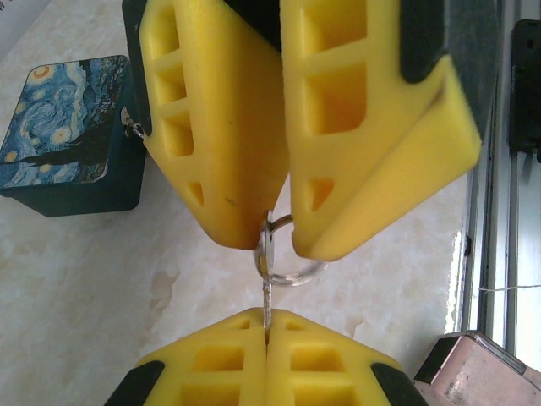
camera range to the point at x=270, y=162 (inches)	3.6
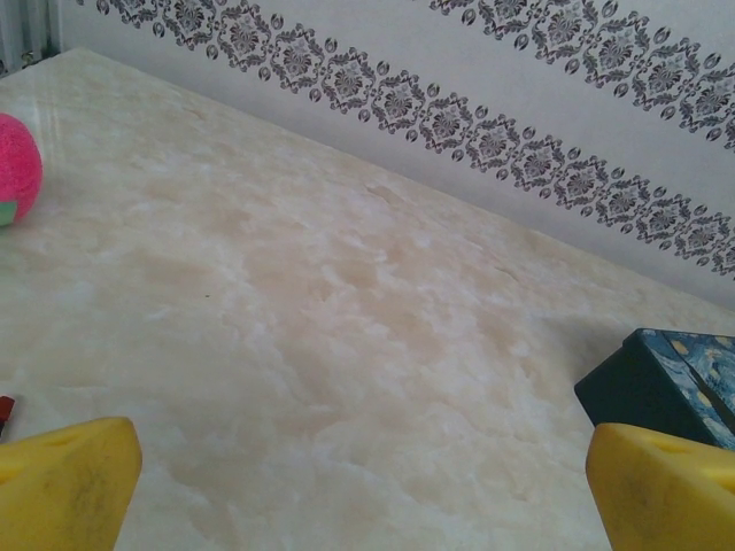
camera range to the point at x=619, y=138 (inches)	19.7
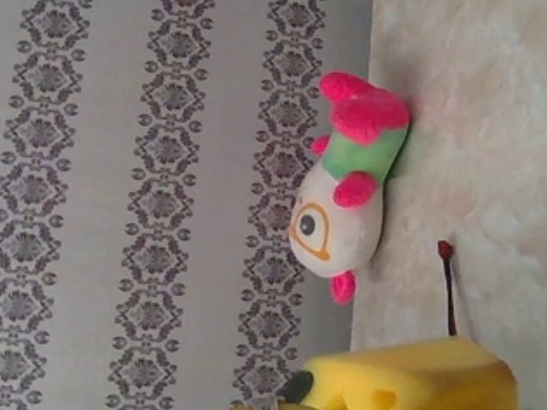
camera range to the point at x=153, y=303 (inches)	28.6
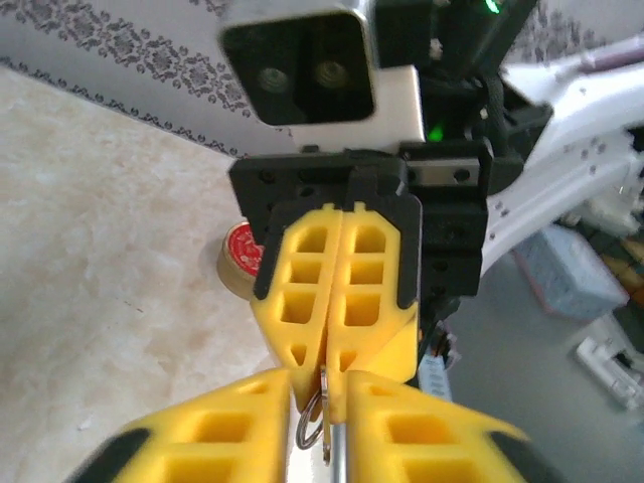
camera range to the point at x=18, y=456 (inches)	11.1
